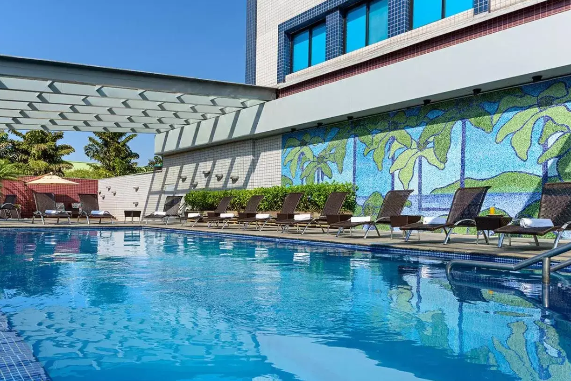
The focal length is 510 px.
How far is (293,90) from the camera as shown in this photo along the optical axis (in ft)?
48.4

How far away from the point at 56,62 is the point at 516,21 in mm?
9923

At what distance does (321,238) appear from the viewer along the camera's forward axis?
9.10m

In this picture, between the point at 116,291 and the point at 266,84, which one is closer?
the point at 116,291

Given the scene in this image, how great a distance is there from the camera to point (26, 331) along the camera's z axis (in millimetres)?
2983

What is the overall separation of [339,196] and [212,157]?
332 inches

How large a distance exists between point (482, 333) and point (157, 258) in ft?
16.6

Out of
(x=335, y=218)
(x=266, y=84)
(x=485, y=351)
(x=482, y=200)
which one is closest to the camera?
(x=485, y=351)

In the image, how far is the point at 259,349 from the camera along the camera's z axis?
9.16 ft

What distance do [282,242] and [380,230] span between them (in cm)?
302

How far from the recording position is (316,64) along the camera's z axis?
568 inches

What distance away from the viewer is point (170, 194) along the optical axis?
20.5m

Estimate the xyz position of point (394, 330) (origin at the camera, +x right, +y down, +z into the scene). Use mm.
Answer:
(679, 877, 3162)

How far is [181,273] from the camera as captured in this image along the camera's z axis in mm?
5614

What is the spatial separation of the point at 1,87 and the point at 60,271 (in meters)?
8.42

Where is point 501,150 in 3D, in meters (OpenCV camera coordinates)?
(4.08, -0.76, 9.69)

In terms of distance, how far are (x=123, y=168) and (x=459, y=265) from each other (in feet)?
115

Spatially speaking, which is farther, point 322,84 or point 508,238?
point 322,84

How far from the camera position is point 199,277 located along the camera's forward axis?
538cm

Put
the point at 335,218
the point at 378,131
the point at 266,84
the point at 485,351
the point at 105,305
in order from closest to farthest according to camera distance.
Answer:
the point at 485,351
the point at 105,305
the point at 335,218
the point at 378,131
the point at 266,84

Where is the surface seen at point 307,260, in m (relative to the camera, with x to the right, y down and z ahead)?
(0.30, 0.95, 6.85)

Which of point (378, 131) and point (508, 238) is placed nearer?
point (508, 238)

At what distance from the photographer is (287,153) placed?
14.8 metres
